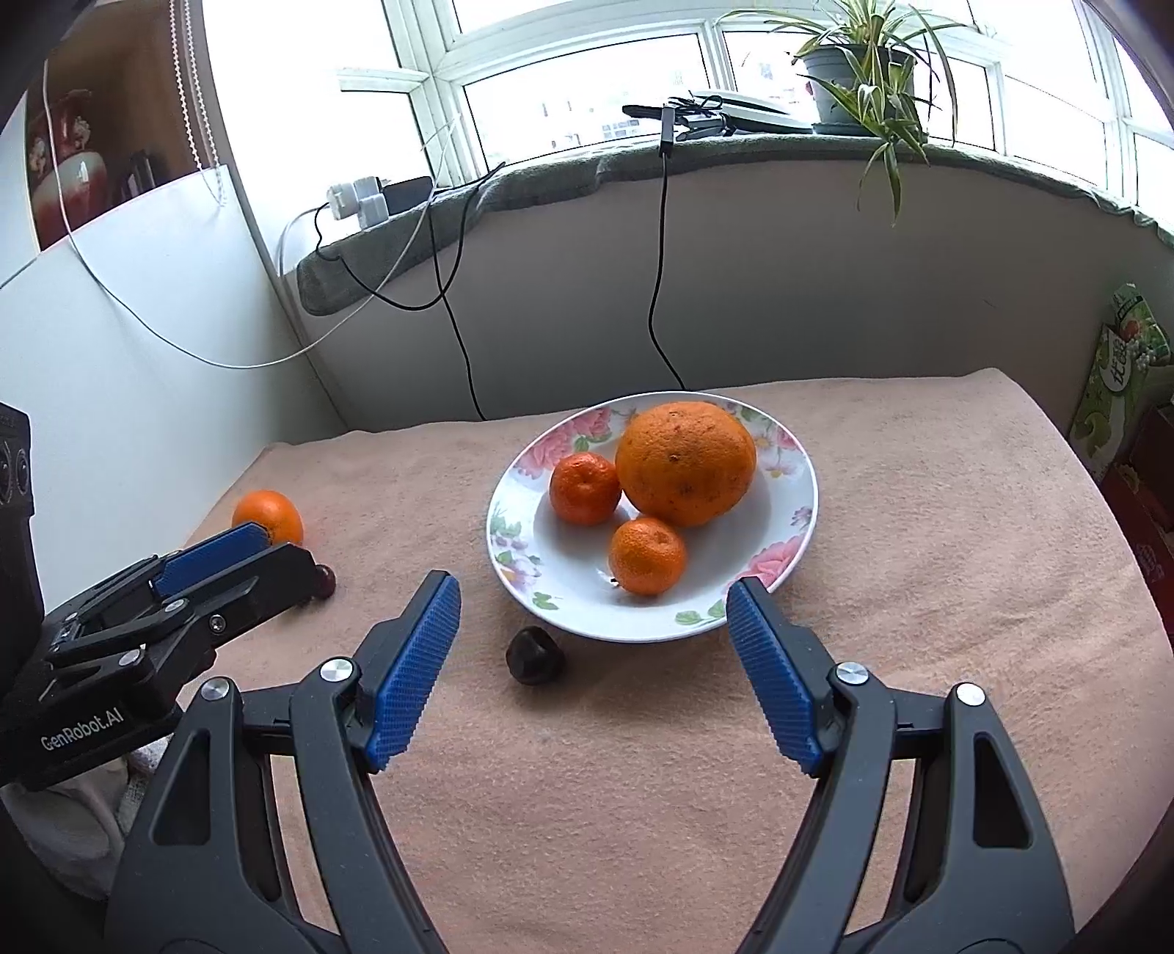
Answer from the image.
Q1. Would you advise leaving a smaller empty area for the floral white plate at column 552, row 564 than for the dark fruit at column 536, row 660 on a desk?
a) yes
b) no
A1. b) no

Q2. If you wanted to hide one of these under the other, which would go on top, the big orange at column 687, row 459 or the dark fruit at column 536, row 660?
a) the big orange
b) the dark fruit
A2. a) the big orange

